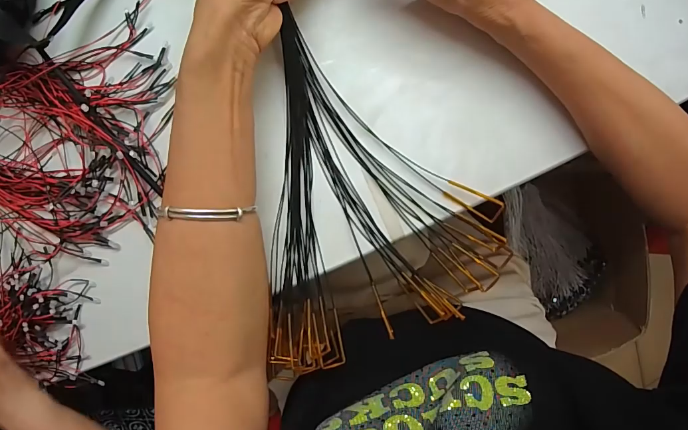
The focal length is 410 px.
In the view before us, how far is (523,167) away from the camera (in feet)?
0.885

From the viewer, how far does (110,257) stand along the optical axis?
30.1cm

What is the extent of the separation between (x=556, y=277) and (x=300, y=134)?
2.939 ft

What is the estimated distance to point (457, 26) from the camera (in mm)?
270

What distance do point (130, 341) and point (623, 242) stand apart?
1082 millimetres

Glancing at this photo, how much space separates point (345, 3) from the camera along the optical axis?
274 mm

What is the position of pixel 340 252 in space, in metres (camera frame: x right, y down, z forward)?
(-0.003, 0.026, 0.285)

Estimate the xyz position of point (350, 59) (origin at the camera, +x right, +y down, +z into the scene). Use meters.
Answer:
(0.005, -0.111, 0.277)

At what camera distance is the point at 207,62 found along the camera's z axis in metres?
0.214

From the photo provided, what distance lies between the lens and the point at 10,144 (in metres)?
0.304

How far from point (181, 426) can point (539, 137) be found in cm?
30.9

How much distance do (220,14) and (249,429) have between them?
250 millimetres

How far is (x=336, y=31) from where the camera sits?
277mm

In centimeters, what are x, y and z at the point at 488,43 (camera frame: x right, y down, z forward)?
(10.5, -12.6, 26.7)

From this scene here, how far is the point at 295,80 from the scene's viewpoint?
0.273 meters

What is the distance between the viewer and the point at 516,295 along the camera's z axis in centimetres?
47.6
